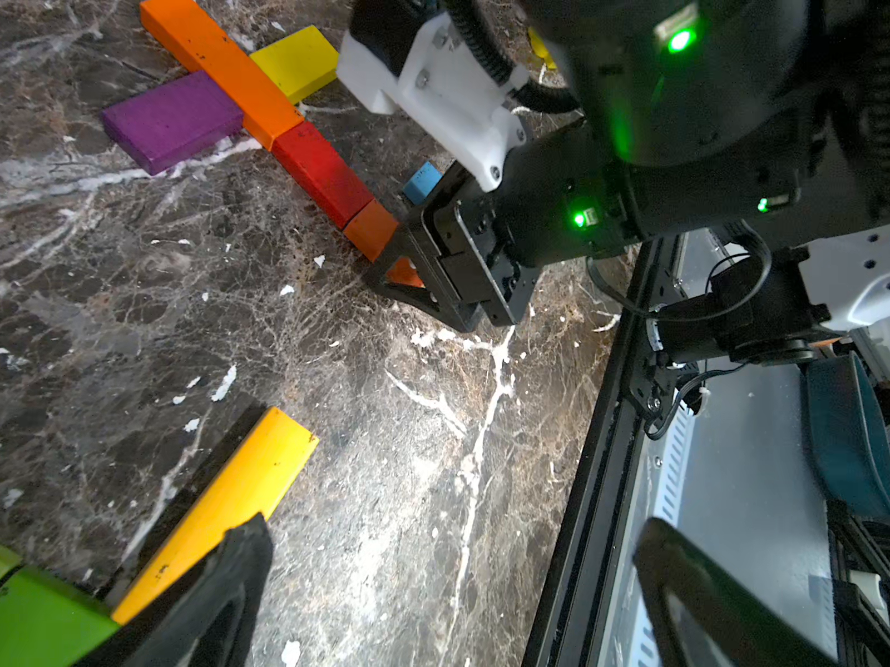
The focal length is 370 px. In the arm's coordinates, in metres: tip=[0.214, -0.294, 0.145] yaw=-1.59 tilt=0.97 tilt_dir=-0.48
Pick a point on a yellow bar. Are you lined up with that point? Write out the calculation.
Yellow bar: pixel (221, 508)
Going straight down, the gripper lands at: (313, 504)
Error right in the image: about -0.043 m
Error up in the image: about 0.001 m
Image right, in the arm's axes = (cos(yaw), sin(yaw)) = (cos(-1.59), sin(-1.59)) = (-0.019, -1.000)
Image up, in the arm's axes = (-sin(yaw), cos(yaw)) = (1.000, -0.019)
Move = error right * image right + error up * image up = -0.043 * (-0.019, -1.000) + 0.001 * (1.000, -0.019) = (0.002, 0.043) m
Goal = tip + move = (0.214, -0.294) + (0.002, 0.043) = (0.216, -0.251) m
Distance to move = sqrt(0.002^2 + 0.043^2) = 0.043 m
Lined up (within 0.02 m)? 0.043 >= 0.02, so no
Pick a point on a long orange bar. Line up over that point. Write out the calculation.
Long orange bar: pixel (221, 63)
Going straight down, the gripper lands at: (313, 504)
Error right in the image: about -0.084 m
Error up in the image: about 0.224 m
Image right, in the arm's axes = (cos(yaw), sin(yaw)) = (cos(-1.59), sin(-1.59)) = (-0.019, -1.000)
Image up, in the arm's axes = (-sin(yaw), cos(yaw)) = (1.000, -0.019)
Move = error right * image right + error up * image up = -0.084 * (-0.019, -1.000) + 0.224 * (1.000, -0.019) = (0.226, 0.080) m
Goal = tip + move = (0.214, -0.294) + (0.226, 0.080) = (0.440, -0.214) m
Distance to move = sqrt(0.226^2 + 0.080^2) = 0.240 m
Lined up to begin with (within 0.02 m)? 0.240 >= 0.02, so no
